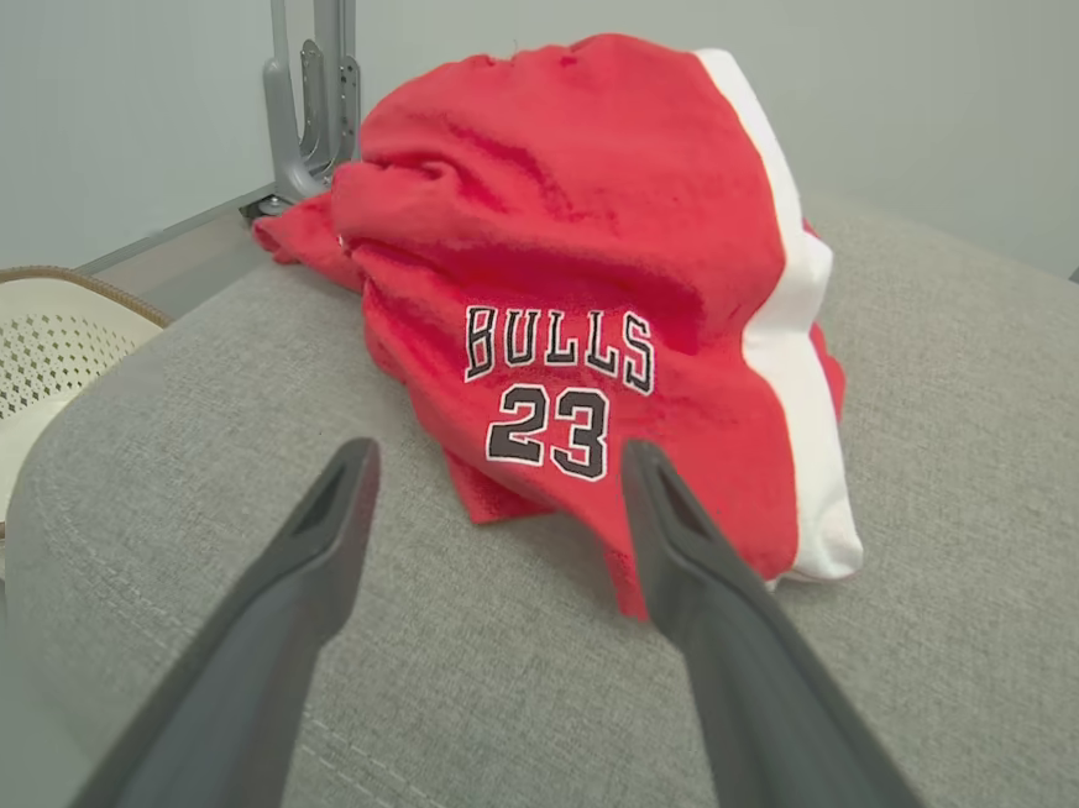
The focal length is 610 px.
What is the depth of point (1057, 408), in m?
0.256
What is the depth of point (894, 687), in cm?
17.1
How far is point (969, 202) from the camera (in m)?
0.637
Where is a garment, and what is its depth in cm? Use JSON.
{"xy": [564, 232], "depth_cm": 18.0}
